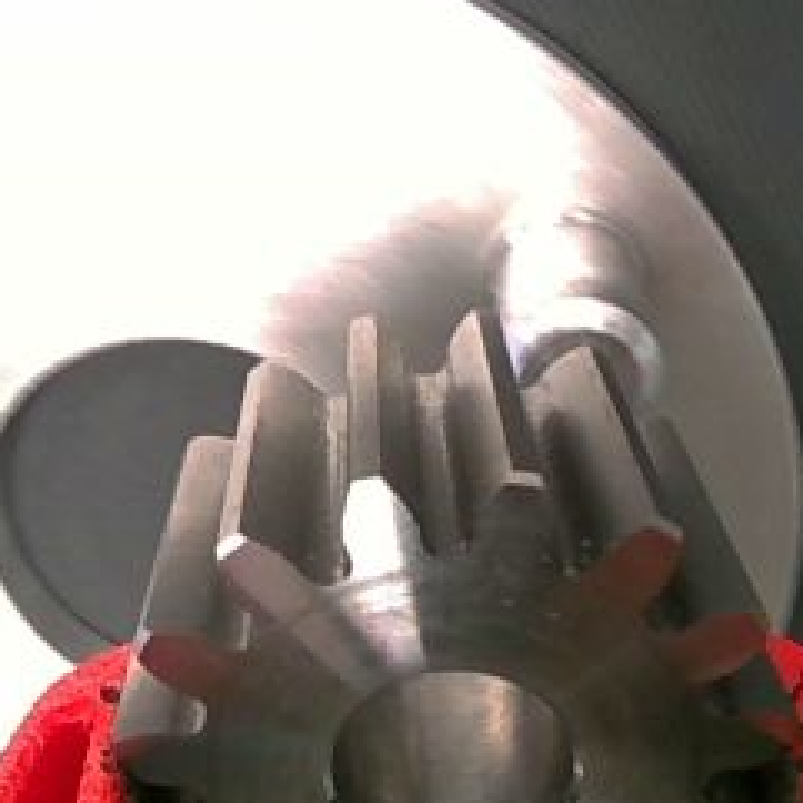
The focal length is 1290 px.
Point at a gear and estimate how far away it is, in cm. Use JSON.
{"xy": [434, 714], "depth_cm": 8.3}
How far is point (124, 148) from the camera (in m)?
0.138
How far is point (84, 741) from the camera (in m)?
0.081
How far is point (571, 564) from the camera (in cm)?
7.3
